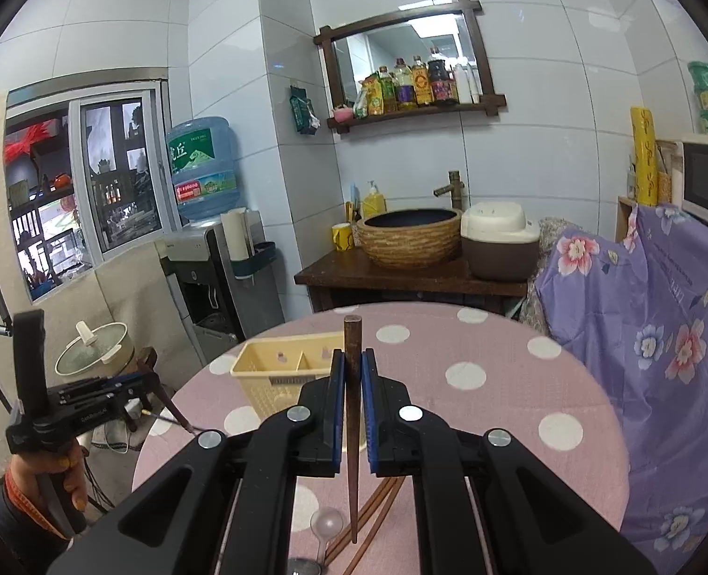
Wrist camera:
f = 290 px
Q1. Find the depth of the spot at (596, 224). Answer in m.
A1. 0.864 m

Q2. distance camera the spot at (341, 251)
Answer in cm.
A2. 123.5 cm

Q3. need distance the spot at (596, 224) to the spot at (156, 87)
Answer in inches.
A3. 78.8 in

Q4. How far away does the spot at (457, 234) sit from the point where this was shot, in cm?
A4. 87.3 cm

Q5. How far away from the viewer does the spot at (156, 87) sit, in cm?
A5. 81.4 cm

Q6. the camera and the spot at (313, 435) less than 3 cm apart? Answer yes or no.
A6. no

